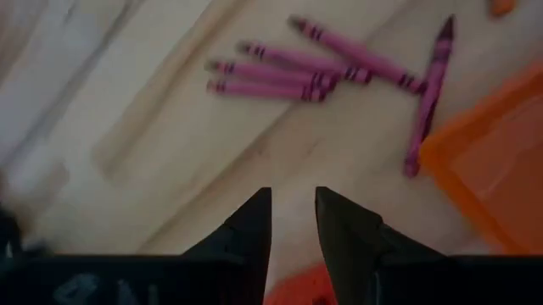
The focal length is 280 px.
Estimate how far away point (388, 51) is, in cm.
16.7
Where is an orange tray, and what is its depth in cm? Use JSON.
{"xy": [481, 155], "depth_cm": 15.9}
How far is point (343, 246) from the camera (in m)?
0.08
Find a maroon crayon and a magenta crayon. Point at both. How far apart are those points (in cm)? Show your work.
Maroon crayon: at (306, 93), depth ≈ 17.6 cm
Magenta crayon: at (372, 62), depth ≈ 16.5 cm
Difference across the image ≈ 4.1 cm
Depth difference = 17.6 - 16.5 = 1.1 cm
Distance = sqrt(difference across the image^2 + depth difference^2) = sqrt(4.1^2 + 1.1^2) = 4.2 cm
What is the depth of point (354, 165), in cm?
18.2
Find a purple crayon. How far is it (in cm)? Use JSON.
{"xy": [255, 71], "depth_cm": 18.4}
